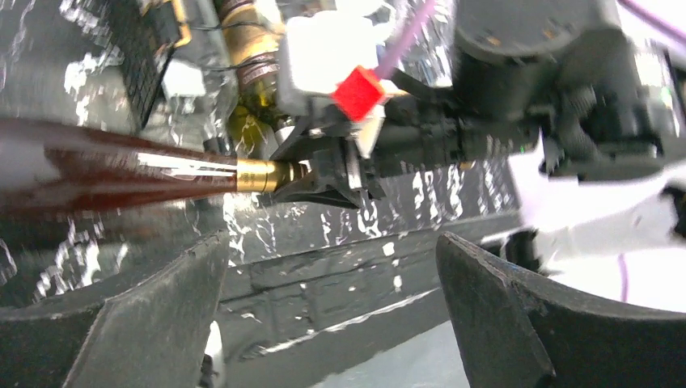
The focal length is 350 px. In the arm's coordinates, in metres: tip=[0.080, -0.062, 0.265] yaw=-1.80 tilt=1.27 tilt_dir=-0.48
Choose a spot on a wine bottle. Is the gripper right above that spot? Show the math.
Wine bottle: at (74, 169)
Spot straight below the gripper: (169, 276)
Gap right in the picture: about -0.093 m
Gap up in the picture: about 0.061 m
Picture right, in the arm's axes = (cos(yaw), sin(yaw)) = (cos(-1.80), sin(-1.80)) = (-0.227, -0.974)
Picture up, in the arm's axes = (-sin(yaw), cos(yaw)) = (0.974, -0.227)
Move = gap right * picture right + gap up * picture up = -0.093 * (-0.227, -0.974) + 0.061 * (0.974, -0.227) = (0.081, 0.077) m
Target = tip + move = (0.080, -0.062) + (0.081, 0.077) = (0.161, 0.015) m
Distance to move = sqrt(0.081^2 + 0.077^2) = 0.112 m
Lined up (within 0.02 m)? 0.112 >= 0.02, so no
